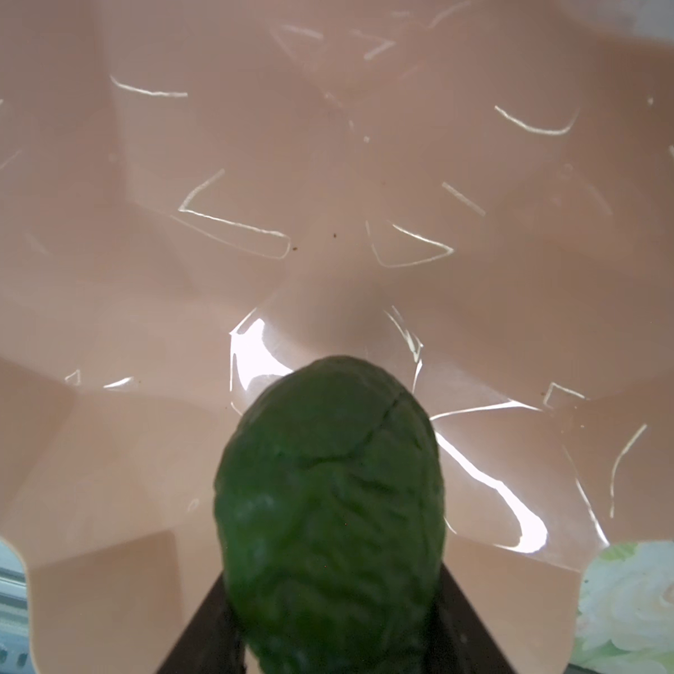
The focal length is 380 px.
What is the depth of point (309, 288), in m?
0.14
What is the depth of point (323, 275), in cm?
13.4
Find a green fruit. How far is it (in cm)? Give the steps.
Position in the image: (328, 483)
Edge pixels: (214, 515), (443, 515)
Span in the image = 443 - 214 = 229 px
True span ≈ 4.6 cm
Depth = focal length · true span / span in the image = 380 · 4.6 / 229 = 7.6 cm
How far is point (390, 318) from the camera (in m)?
0.14
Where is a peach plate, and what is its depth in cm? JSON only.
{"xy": [190, 195], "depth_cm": 11.6}
